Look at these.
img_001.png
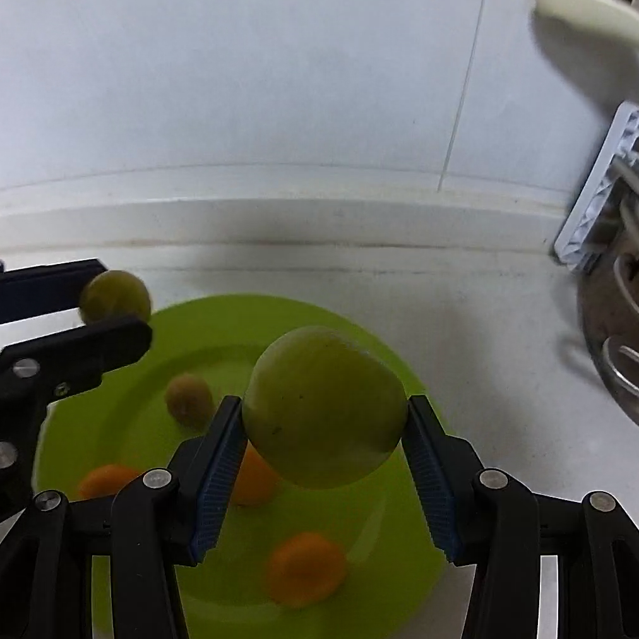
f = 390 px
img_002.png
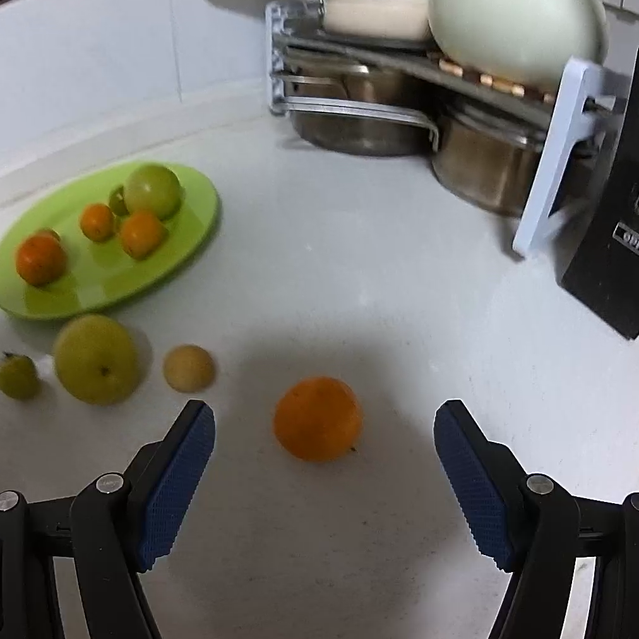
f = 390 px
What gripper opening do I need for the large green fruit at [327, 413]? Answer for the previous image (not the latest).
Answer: Looks like 1.8 inches.
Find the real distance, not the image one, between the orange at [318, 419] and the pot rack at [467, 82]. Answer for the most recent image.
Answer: Close to 10.2 inches.
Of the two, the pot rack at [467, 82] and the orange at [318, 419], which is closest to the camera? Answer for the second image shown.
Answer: The orange, by the look of it.
